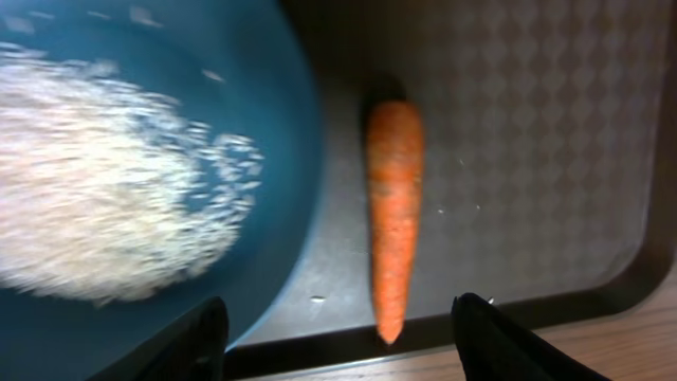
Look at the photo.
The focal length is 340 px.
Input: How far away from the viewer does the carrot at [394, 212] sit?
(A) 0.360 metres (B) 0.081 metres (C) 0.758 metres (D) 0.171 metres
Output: D
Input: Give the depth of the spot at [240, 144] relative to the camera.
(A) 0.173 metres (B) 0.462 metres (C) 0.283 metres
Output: A
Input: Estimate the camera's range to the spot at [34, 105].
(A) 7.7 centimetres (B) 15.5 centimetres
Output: B
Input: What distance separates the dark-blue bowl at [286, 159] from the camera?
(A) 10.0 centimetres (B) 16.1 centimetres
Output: B
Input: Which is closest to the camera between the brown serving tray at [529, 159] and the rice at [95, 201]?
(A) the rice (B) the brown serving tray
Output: A
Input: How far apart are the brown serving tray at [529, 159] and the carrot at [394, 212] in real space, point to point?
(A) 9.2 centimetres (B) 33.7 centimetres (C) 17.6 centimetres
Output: A
